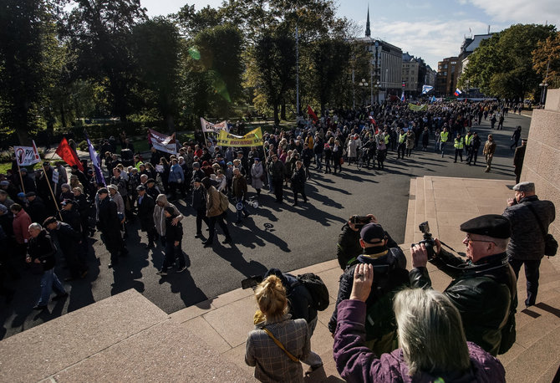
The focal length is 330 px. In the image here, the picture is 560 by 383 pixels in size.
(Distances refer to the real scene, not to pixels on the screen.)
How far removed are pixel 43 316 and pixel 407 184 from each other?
13.3 meters

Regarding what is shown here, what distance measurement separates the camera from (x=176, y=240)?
735 centimetres

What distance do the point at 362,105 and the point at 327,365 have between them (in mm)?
52455

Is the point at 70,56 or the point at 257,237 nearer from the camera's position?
the point at 257,237

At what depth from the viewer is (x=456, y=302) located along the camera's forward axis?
7.34 ft

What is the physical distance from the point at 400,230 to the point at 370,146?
8.67m

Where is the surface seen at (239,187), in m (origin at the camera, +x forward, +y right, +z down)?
(10.66, -1.29, -0.12)

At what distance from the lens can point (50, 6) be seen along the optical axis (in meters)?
29.4

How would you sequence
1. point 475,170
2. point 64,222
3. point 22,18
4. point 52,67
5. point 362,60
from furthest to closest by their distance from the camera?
1. point 362,60
2. point 52,67
3. point 22,18
4. point 475,170
5. point 64,222

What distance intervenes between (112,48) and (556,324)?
36.9 meters

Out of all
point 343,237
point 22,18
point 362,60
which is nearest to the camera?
point 343,237

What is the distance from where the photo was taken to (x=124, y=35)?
107 ft

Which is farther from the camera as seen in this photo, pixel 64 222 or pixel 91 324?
pixel 64 222

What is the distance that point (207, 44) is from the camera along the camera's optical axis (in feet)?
133

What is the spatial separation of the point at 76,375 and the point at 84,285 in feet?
15.6

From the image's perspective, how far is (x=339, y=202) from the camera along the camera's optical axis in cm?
1231

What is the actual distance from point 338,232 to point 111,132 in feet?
99.2

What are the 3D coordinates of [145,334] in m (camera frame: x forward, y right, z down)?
(3.68, -1.48, 1.58)

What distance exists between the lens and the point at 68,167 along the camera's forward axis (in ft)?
68.4

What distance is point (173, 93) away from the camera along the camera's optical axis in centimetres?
3509

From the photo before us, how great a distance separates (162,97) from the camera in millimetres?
34812

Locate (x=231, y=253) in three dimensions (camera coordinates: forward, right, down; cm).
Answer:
(844, -123, 157)
